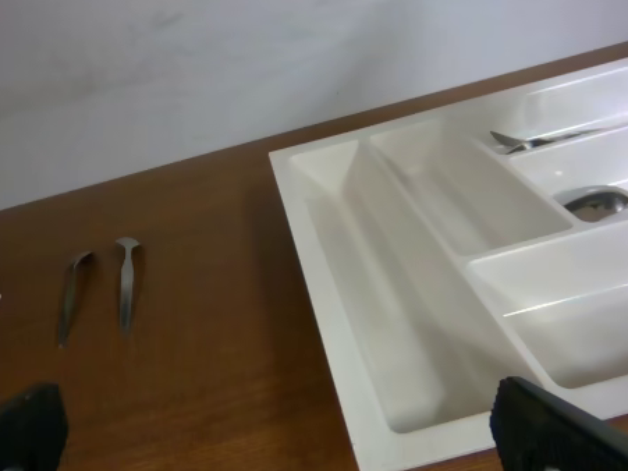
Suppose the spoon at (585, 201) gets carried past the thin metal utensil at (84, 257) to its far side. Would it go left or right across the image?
left
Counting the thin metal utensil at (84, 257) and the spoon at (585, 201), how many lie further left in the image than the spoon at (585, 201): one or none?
one
